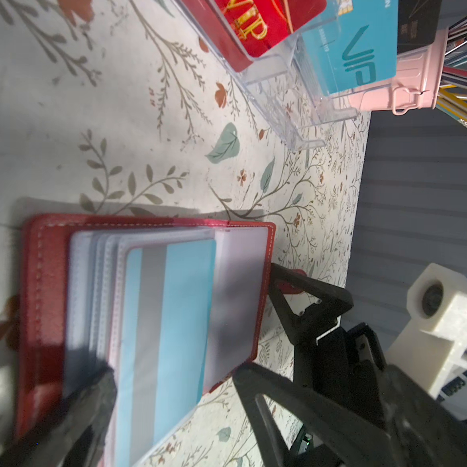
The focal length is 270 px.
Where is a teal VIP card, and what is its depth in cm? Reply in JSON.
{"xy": [350, 47], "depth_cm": 18.0}
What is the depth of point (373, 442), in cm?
12.3
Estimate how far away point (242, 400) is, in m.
0.138
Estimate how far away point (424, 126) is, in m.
0.634
